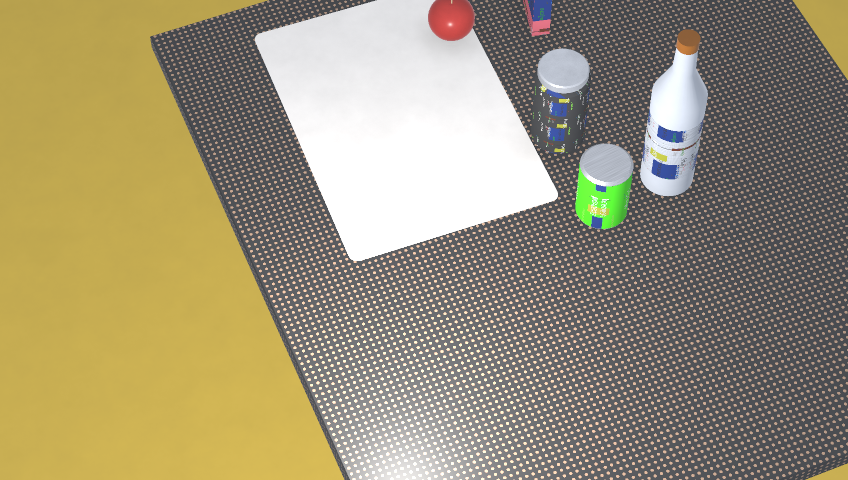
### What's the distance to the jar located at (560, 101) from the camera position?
Roughly 2.87 m.

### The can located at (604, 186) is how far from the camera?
I'd estimate 2.82 m.

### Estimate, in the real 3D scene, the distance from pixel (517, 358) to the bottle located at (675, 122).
About 0.39 m apart.

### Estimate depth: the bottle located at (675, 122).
Roughly 2.80 m from the viewpoint.

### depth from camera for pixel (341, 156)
Estimated at 2.98 m.

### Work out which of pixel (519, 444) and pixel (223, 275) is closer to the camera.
That would be pixel (519, 444).

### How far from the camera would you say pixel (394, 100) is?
3.04 m.

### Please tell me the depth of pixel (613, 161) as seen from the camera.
It's about 2.83 m away.

